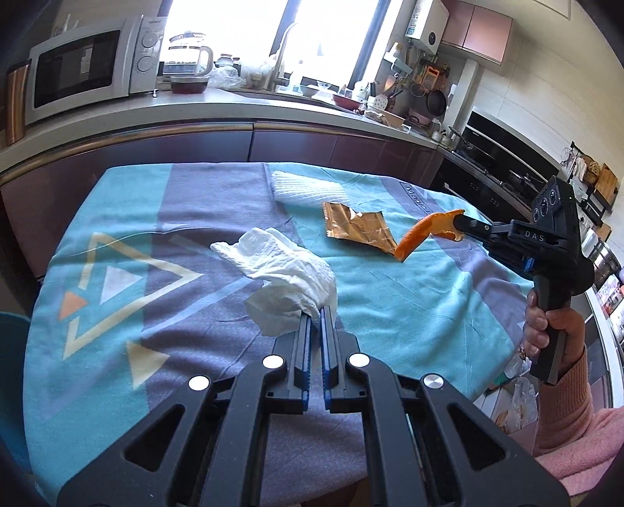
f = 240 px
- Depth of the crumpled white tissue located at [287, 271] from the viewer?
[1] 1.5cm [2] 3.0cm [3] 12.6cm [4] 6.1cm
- 3
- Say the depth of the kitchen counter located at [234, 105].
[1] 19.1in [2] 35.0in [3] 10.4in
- 1
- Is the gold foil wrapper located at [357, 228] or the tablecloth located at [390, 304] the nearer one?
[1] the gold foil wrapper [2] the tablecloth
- 2
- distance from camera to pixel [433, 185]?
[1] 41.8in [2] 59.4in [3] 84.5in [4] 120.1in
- 2
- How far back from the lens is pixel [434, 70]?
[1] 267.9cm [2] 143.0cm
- 2
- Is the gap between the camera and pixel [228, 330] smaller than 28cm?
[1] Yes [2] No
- 1
